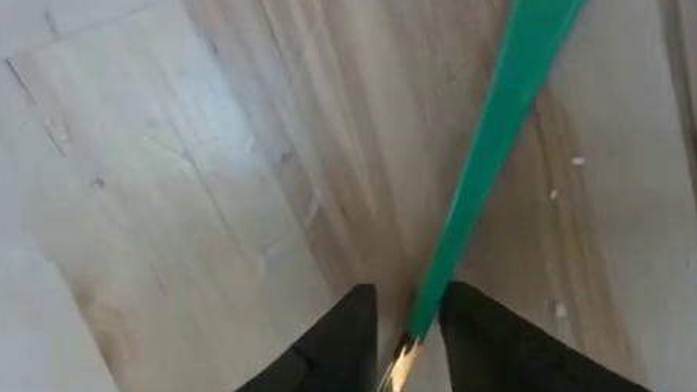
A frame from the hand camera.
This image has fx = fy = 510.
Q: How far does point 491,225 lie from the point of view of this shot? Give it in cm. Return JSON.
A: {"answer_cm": 9.7}
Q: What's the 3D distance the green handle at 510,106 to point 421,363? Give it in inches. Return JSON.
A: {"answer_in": 2.2}
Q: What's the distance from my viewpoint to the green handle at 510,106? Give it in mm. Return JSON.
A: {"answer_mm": 92}
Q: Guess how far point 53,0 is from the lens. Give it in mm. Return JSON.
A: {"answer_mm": 95}
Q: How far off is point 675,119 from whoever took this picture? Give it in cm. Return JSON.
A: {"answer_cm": 9.0}
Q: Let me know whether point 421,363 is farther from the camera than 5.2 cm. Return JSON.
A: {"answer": true}
